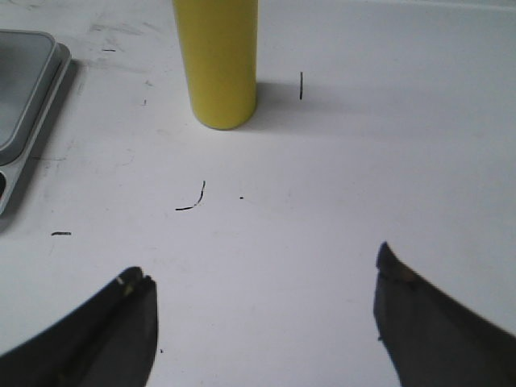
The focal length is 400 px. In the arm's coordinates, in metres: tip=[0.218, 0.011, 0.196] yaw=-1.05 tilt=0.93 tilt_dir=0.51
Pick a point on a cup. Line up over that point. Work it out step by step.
Cup: pixel (218, 30)
Going straight down, the gripper lands at: (261, 377)
Offset right in the image ≈ -0.028 m
Offset up in the image ≈ 0.204 m
Image right, in the arm's axes = (cos(yaw), sin(yaw)) = (cos(-1.05), sin(-1.05)) = (0.498, -0.867)
Image up, in the arm's axes = (-sin(yaw), cos(yaw)) = (0.867, 0.498)
Move = offset right × image right + offset up × image up = -0.028 × (0.498, -0.867) + 0.204 × (0.867, 0.498) = (0.163, 0.126) m
Target = tip + move = (0.218, 0.011) + (0.163, 0.126) = (0.381, 0.137) m
Length of the move = √(0.163² + 0.126²) = 0.206 m
Already lined up (within 0.02 m)? 0.206 ≥ 0.02, so no
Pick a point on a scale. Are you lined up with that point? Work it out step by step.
Scale: pixel (35, 62)
Going straight down, the gripper lands at: (261, 377)
Offset right in the image ≈ -0.204 m
Offset up in the image ≈ 0.257 m
Image right, in the arm's axes = (cos(yaw), sin(yaw)) = (cos(-1.05), sin(-1.05)) = (0.498, -0.867)
Image up, in the arm's axes = (-sin(yaw), cos(yaw)) = (0.867, 0.498)
Move = offset right × image right + offset up × image up = -0.204 × (0.498, -0.867) + 0.257 × (0.867, 0.498) = (0.121, 0.305) m
Target = tip + move = (0.218, 0.011) + (0.121, 0.305) = (0.339, 0.316) m
Length of the move = √(0.121² + 0.305²) = 0.328 m
Lined up (within 0.02 m)? 0.328 ≥ 0.02, so no
